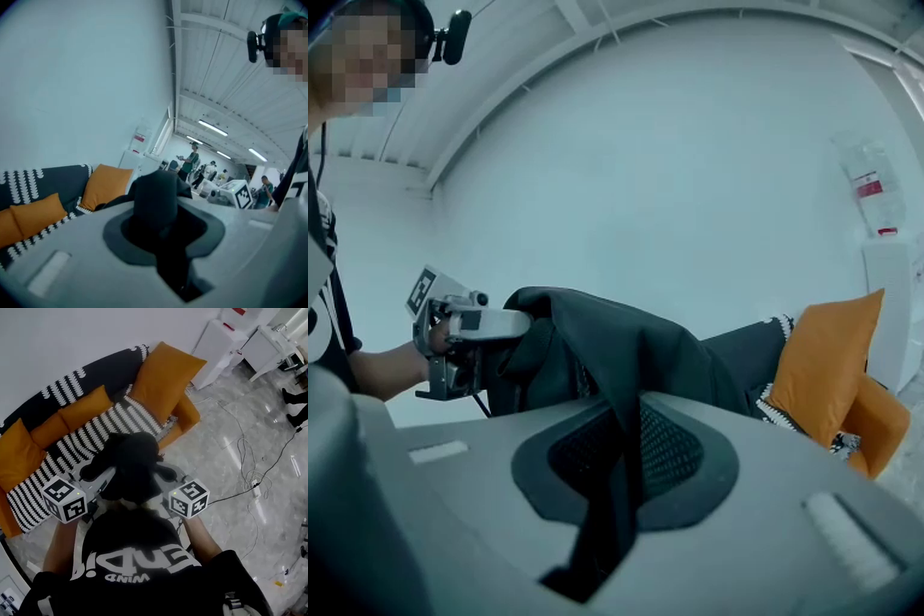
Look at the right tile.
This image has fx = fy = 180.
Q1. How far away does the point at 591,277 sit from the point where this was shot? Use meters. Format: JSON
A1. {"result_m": 1.018}

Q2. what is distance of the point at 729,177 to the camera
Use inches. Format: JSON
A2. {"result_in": 27.1}

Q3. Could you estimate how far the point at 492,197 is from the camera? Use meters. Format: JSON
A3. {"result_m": 1.148}

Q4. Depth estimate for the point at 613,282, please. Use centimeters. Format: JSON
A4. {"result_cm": 98.5}

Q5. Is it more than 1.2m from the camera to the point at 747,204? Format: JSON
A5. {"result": false}

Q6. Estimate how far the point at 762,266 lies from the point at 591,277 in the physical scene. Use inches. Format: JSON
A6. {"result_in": 35.9}

